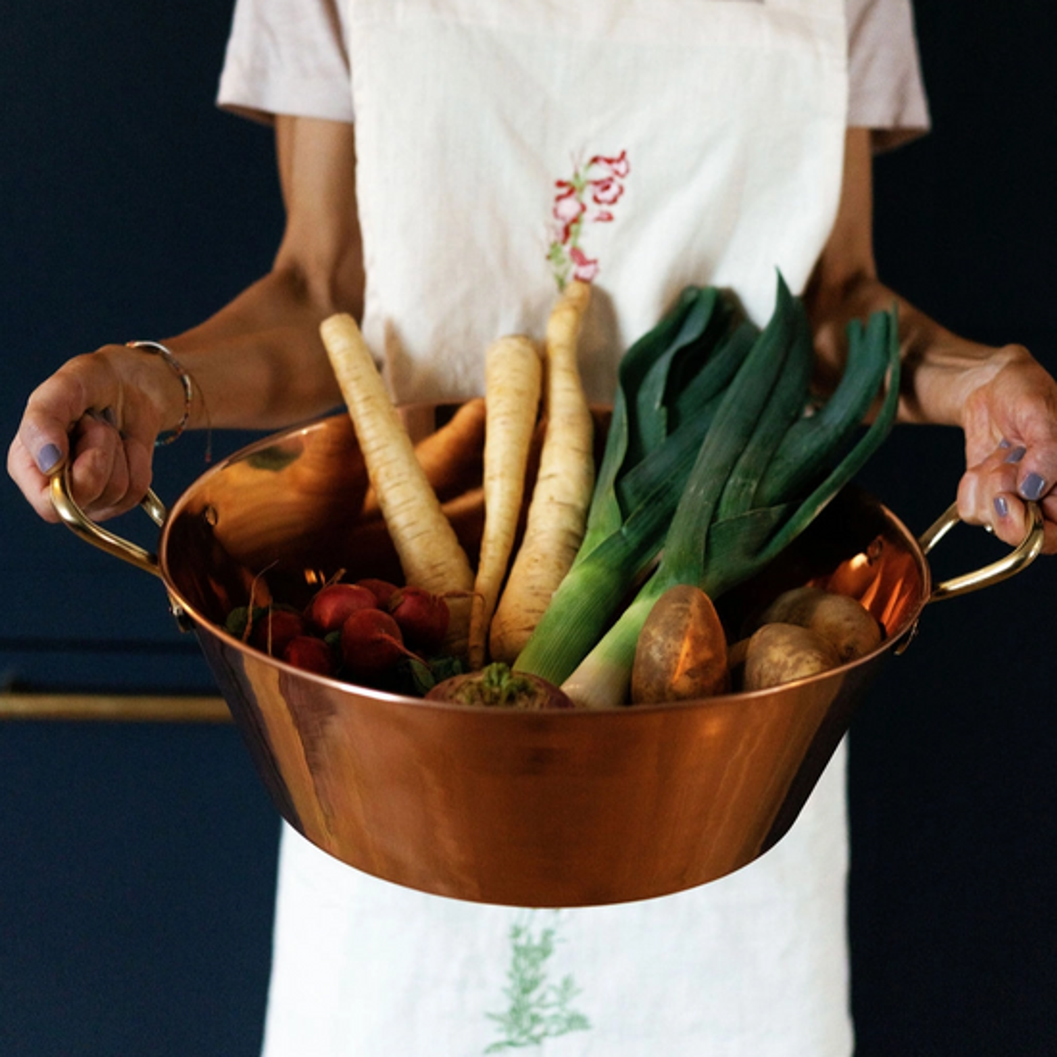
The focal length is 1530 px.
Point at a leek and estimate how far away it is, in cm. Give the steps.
Location: (740, 473)
Opposite edges: (583, 704), (890, 312)
Span in pixels = sqrt((890 - 583)**2 + (704 - 312)**2) = 498 px
Physical span ~ 28.4 cm
Distance from the camera = focal length * physical span / span in pixels = 1530 * 28.4 / 498 = 87.3 cm
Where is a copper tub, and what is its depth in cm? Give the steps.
Location: (514, 760)
Opposite edges: (68, 521), (829, 752)
Span in pixels = sqrt((829 - 68)**2 + (752 - 521)**2) = 795 px
Physical span ~ 36.5 cm
Distance from the camera = focal length * physical span / span in pixels = 1530 * 36.5 / 795 = 70.2 cm
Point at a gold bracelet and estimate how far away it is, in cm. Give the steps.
Location: (183, 383)
Opposite edges: (160, 343), (179, 435)
Span in pixels = sqrt((179 - 160)**2 + (435 - 343)**2) = 94 px
Physical span ~ 5.3 cm
Distance from the camera = focal length * physical span / span in pixels = 1530 * 5.3 / 94 = 86.3 cm
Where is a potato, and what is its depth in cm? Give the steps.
Location: (829, 619)
Opposite edges: (775, 600), (881, 637)
Span in pixels = sqrt((881 - 775)**2 + (637 - 600)**2) = 112 px
Physical span ~ 5.8 cm
Distance from the camera = focal length * physical span / span in pixels = 1530 * 5.8 / 112 = 79.2 cm
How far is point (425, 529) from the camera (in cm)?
90.7
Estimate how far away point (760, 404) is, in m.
0.909
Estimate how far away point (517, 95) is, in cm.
99.5
